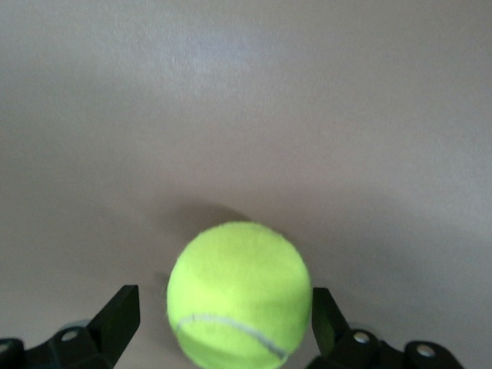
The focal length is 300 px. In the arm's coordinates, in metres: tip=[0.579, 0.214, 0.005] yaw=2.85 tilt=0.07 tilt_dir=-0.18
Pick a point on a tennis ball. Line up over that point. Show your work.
Tennis ball: at (239, 294)
Spot straight below the gripper: (228, 293)
Offset right in the picture ≈ 0.010 m
Offset up in the picture ≈ 0.021 m
Picture right, in the arm's axes = (cos(yaw), sin(yaw)) = (cos(2.85), sin(2.85)) = (-0.958, 0.287)
Picture up, in the arm's axes = (-sin(yaw), cos(yaw)) = (-0.287, -0.958)
Move = offset right × picture right + offset up × picture up = 0.010 × (-0.958, 0.287) + 0.021 × (-0.287, -0.958) = (-0.016, -0.017) m
New position = tip + move = (0.579, 0.214) + (-0.016, -0.017) = (0.563, 0.197) m
Distance to move = √((-0.016)² + (-0.017)²) = 0.023 m
Lined up already (within 0.02 m)? 0.023 ≥ 0.02, so no
